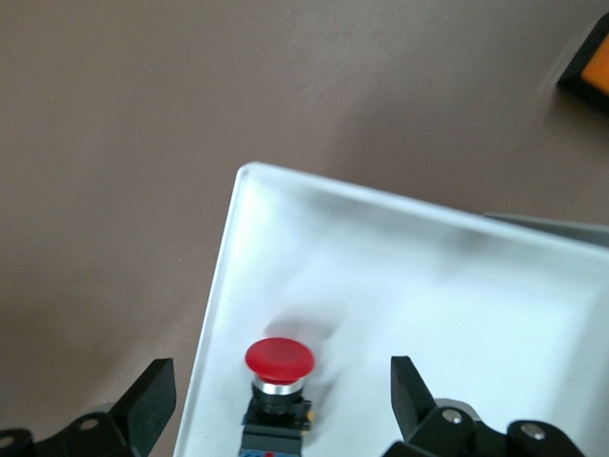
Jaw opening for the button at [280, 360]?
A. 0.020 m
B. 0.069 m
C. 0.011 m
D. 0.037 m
D
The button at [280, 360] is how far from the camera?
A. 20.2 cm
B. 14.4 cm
A
